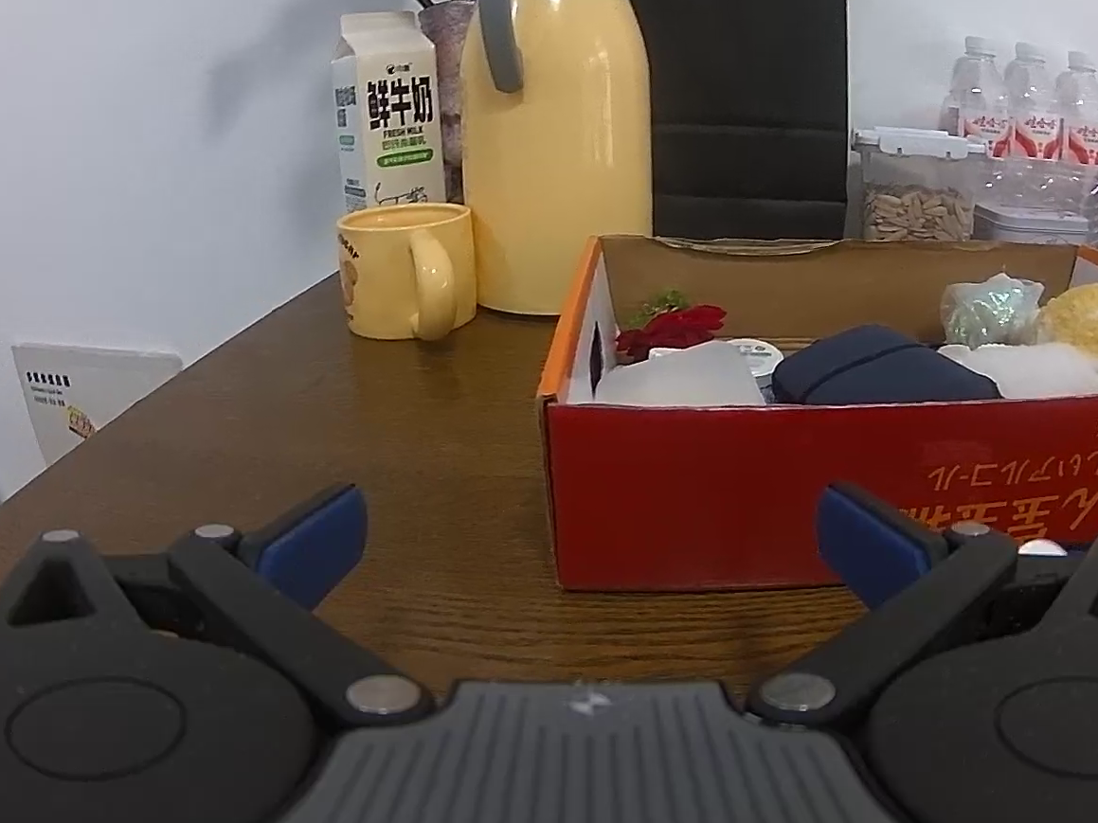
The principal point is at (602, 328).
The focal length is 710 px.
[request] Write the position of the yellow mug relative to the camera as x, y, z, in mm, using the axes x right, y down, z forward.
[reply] (-119, -34, 440)
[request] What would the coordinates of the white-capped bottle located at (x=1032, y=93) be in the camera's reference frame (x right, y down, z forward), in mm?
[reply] (456, -229, 608)
